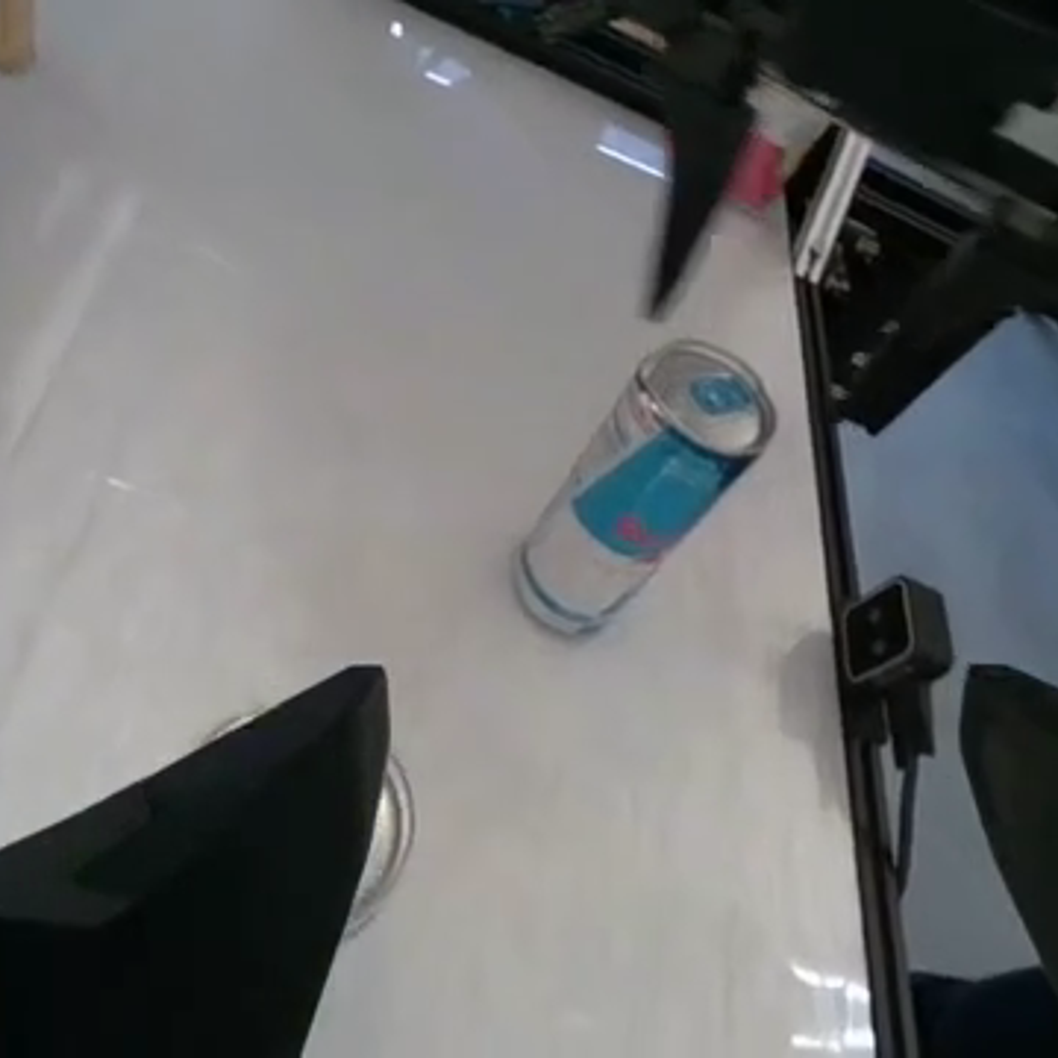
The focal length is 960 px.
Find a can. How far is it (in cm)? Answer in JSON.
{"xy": [683, 436], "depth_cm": 31.9}
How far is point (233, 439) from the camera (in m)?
0.402
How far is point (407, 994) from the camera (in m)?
0.316
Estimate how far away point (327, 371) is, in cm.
44.3
